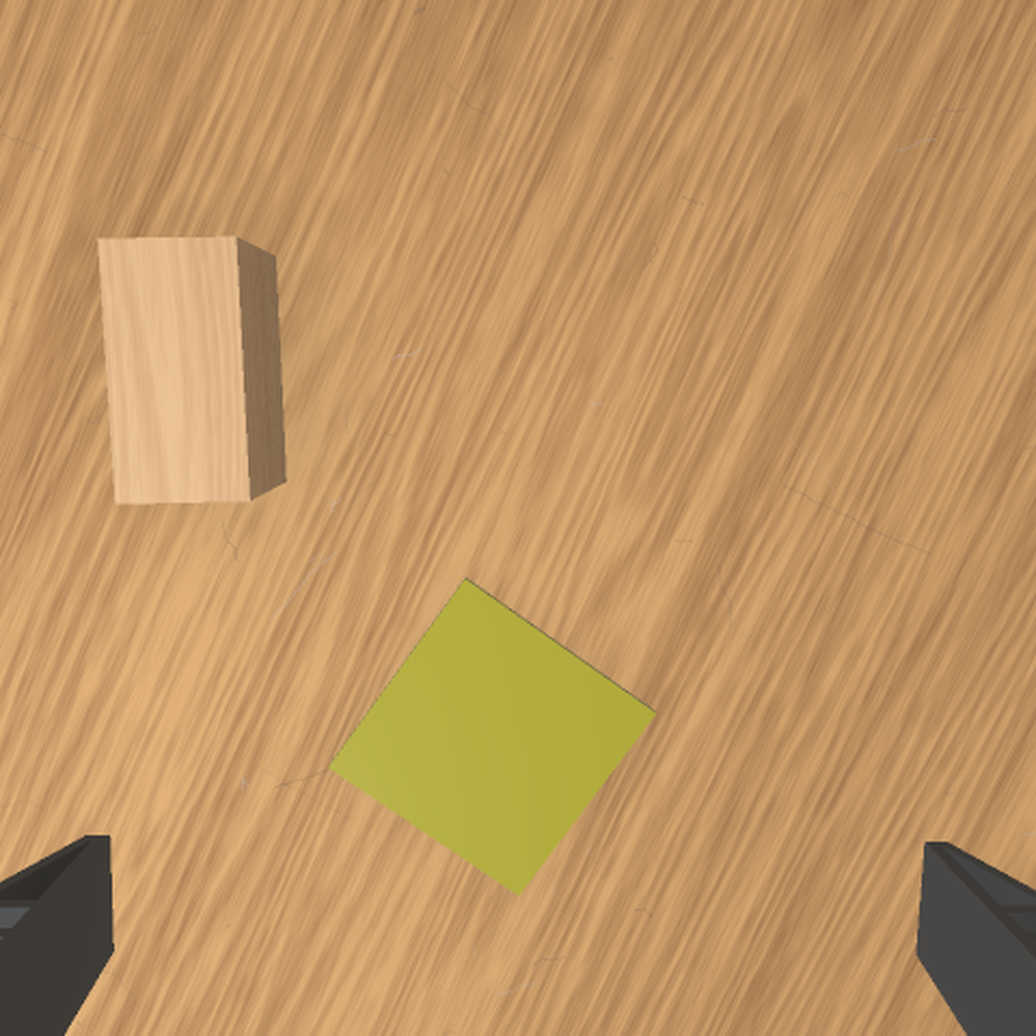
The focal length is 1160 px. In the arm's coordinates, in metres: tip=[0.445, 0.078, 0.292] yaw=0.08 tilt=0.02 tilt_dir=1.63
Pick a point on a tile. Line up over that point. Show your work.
Tile: at (493, 737)
Where the gripper would land: (509, 585)
Offset right in the image ≈ -0.005 m
Offset up in the image ≈ -0.050 m
Image right, in the arm's axes = (cos(yaw), sin(yaw)) = (cos(0.08), sin(0.08)) = (0.997, 0.080)
Image up, in the arm's axes = (-sin(yaw), cos(yaw)) = (-0.080, 0.997)
Move = offset right × image right + offset up × image up = -0.005 × (0.997, 0.080) + (-0.050) × (-0.080, 0.997) = (-0.001, -0.050) m
Target = tip + move = (0.445, 0.078) + (-0.001, -0.050) = (0.444, 0.028) m
Length of the move = √((-0.001)² + (-0.050)²) = 0.050 m
Lined up before the move (within 0.02 m)? 0.050 ≥ 0.02, so no
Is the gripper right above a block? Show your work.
Block: at (193, 370)
Where the gripper would land: (509, 585)
Offset right in the image ≈ -0.087 m
Offset up in the image ≈ 0.068 m
Image right, in the arm's axes = (cos(yaw), sin(yaw)) = (cos(0.08), sin(0.08)) = (0.997, 0.080)
Image up, in the arm's axes = (-sin(yaw), cos(yaw)) = (-0.080, 0.997)
Move = offset right × image right + offset up × image up = -0.087 × (0.997, 0.080) + 0.068 × (-0.080, 0.997) = (-0.092, 0.061) m
Target = tip + move = (0.445, 0.078) + (-0.092, 0.061) = (0.353, 0.139) m
Length of the move = √((-0.092)² + 0.061²) = 0.110 m
Lined up (within 0.02 m)? 0.110 ≥ 0.02, so no
